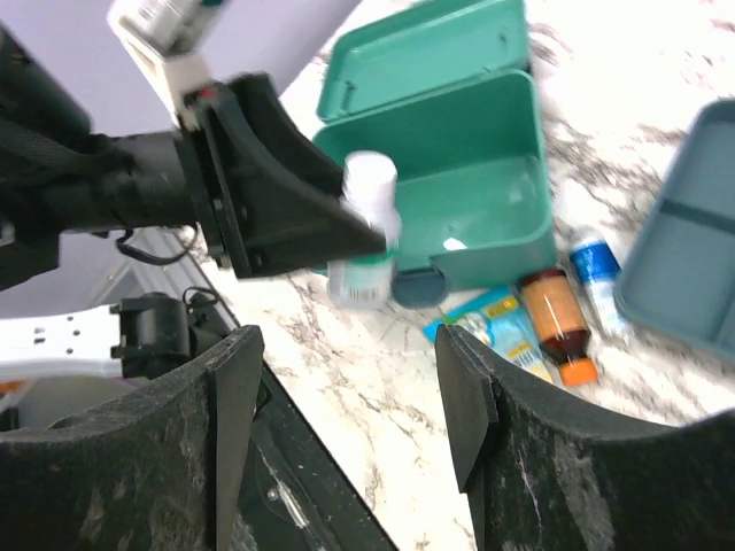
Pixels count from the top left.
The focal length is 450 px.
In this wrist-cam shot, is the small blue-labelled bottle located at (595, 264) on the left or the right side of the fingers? Should be right.
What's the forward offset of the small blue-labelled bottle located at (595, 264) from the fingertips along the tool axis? Around 6.7 in forward.
